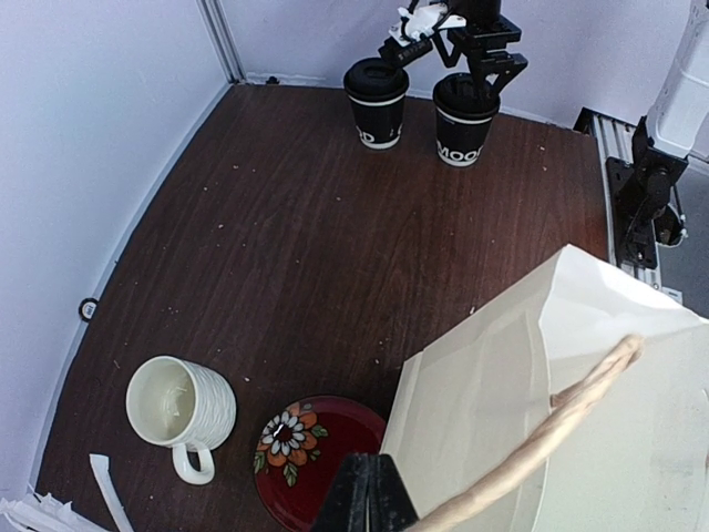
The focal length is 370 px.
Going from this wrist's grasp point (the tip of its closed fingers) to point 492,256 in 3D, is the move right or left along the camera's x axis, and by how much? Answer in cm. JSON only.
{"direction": "right", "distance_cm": 15.9}

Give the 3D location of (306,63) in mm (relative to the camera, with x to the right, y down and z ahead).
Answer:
(-115, -424, 653)

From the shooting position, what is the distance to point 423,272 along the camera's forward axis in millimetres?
448

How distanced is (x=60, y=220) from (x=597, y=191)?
793 mm

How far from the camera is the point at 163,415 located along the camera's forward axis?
0.367 metres

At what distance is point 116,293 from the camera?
0.474m

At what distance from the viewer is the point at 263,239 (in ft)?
1.599

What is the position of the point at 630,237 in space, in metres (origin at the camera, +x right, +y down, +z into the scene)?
(0.373, -0.055, 0.430)

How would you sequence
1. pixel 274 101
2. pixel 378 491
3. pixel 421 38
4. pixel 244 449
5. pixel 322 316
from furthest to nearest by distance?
pixel 274 101
pixel 322 316
pixel 244 449
pixel 421 38
pixel 378 491

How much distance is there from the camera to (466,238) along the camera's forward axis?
0.462 m

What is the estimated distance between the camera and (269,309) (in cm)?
44.3

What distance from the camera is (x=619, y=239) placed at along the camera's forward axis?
436mm

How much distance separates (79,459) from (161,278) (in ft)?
0.952

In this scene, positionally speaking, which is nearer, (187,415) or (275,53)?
(187,415)

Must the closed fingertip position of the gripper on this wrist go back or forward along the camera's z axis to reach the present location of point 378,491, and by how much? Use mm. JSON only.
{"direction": "back", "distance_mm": 19}

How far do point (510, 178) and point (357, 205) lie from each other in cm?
22.5

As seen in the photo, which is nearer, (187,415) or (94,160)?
(187,415)

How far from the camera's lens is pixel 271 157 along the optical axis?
55.4cm

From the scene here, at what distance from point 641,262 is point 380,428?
408 mm

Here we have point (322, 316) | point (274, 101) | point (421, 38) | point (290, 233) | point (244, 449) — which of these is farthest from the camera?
point (274, 101)

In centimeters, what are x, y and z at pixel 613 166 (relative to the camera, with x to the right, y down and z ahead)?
(40.1, -17.8, 49.2)

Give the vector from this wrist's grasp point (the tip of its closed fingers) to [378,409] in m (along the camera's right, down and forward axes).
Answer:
(0.014, 0.088, 0.289)

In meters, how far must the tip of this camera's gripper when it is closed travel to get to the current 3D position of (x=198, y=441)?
0.315

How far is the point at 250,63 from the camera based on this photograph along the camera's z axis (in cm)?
67.7

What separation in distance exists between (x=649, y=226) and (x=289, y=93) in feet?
2.124

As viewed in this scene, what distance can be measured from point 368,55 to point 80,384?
72.6cm

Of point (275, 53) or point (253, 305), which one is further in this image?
point (275, 53)
